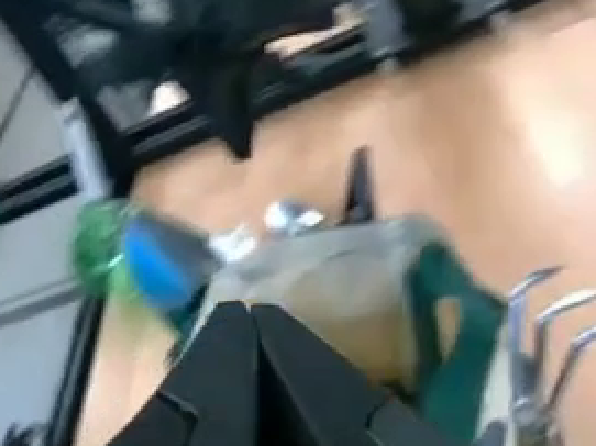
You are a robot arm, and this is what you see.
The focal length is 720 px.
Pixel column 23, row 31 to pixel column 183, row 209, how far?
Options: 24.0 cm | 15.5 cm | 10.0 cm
24.0 cm
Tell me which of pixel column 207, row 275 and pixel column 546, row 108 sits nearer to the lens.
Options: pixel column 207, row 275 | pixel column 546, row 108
pixel column 207, row 275
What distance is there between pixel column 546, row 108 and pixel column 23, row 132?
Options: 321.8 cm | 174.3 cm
321.8 cm
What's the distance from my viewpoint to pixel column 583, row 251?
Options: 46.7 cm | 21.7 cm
46.7 cm
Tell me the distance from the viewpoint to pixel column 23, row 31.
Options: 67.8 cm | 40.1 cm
67.8 cm
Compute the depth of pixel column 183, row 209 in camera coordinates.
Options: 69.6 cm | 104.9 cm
69.6 cm
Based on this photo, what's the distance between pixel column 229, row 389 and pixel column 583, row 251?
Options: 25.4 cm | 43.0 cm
43.0 cm
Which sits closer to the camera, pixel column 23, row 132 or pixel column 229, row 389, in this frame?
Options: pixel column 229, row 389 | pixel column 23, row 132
pixel column 229, row 389
